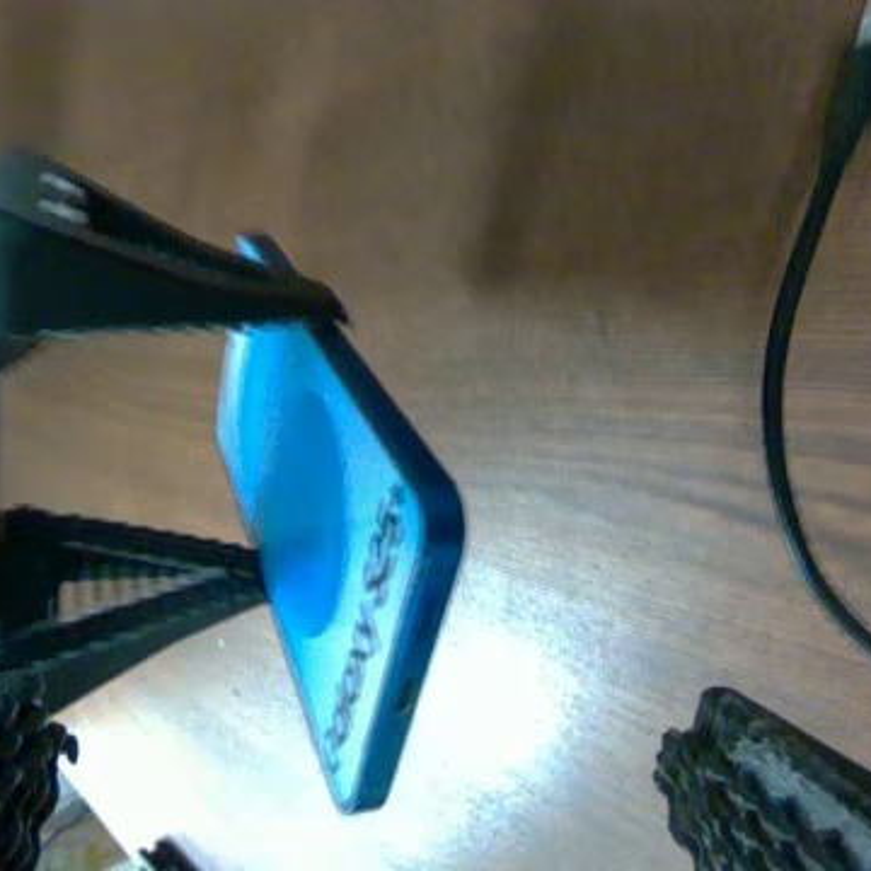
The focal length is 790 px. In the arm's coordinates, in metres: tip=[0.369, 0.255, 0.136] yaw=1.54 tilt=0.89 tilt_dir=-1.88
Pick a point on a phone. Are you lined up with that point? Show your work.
Phone: at (344, 487)
Going straight down, the gripper lands at: (843, 500)
Error right in the picture ≈ -0.050 m
Error up in the picture ≈ 0.011 m
Picture right, in the arm's axes = (cos(yaw), sin(yaw)) = (cos(1.54), sin(1.54)) = (0.031, 1.000)
Picture up, in the arm's axes = (-sin(yaw), cos(yaw)) = (-1.000, 0.031)
Move = error right · picture right + error up · picture up = -0.050 · (0.031, 1.000) + 0.011 · (-1.000, 0.031) = (-0.013, -0.050) m
Goal = tip + move = (0.369, 0.255) + (-0.013, -0.050) = (0.356, 0.205) m
Length of the move = √((-0.013)² + (-0.050)²) = 0.052 m
Lined up (within 0.02 m)? 0.052 ≥ 0.02, so no
